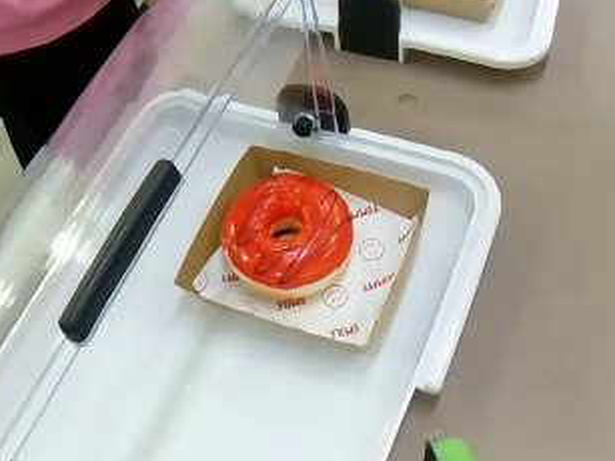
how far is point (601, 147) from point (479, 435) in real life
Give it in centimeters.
26.1 cm
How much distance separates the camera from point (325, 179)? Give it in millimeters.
537 mm
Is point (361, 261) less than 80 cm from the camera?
yes
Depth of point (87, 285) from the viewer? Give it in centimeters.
29.6 cm
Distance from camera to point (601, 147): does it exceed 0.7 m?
no
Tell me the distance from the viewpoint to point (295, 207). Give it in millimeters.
509 mm
